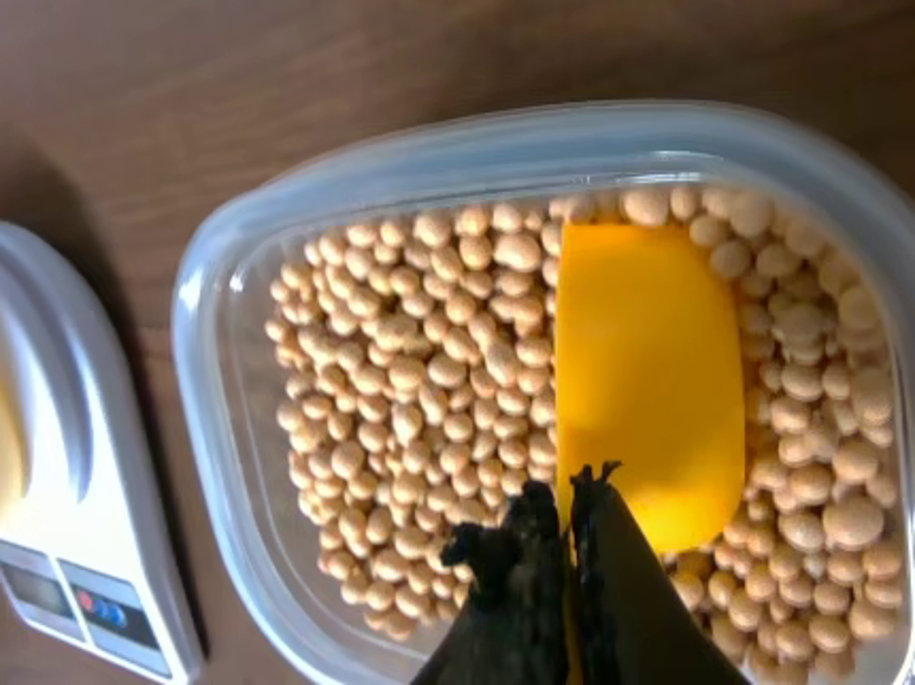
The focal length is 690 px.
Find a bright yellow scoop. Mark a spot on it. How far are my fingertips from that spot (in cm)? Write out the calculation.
Where the fingertips would meet: pixel (545, 551), depth ≈ 9.5 cm
Bright yellow scoop: pixel (645, 337), depth ≈ 11.4 cm
Forward = object depth - fingertip depth = 11.4 - 9.5 = 1.9 cm
Right of the fingertips ≈ 1.6 cm
Down from the fingertips ≈ -2.8 cm
Distance = √(forward² + right² + down²) = √(1.9² + 1.6² + (-2.8)²) = 3.7 cm
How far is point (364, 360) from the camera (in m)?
0.154
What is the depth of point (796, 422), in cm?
11.7
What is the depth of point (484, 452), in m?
0.150
